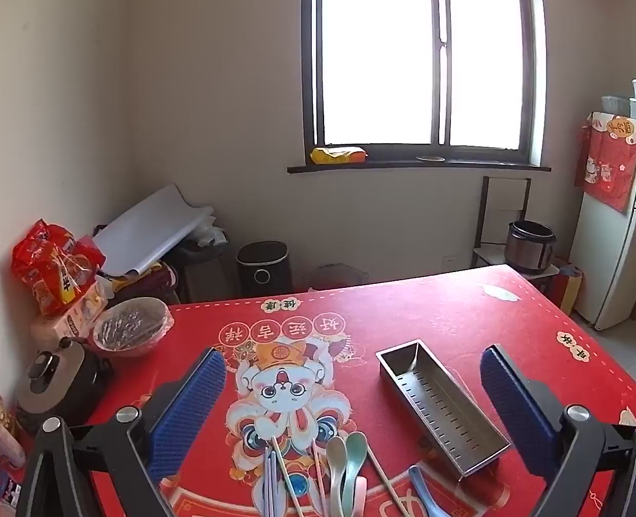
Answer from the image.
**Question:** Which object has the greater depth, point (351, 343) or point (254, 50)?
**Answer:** Point (254, 50)

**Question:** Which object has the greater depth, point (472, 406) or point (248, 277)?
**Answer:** Point (248, 277)

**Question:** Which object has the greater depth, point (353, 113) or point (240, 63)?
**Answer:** Point (353, 113)

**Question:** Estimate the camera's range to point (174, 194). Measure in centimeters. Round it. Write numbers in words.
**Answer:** One hundred thirty-one centimetres

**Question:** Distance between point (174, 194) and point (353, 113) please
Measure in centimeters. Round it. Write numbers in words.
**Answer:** Ninety-three centimetres

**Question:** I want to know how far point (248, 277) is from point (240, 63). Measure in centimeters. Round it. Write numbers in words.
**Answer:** Ninety-four centimetres

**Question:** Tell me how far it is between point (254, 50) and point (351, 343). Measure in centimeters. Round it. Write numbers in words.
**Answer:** One hundred twenty-four centimetres

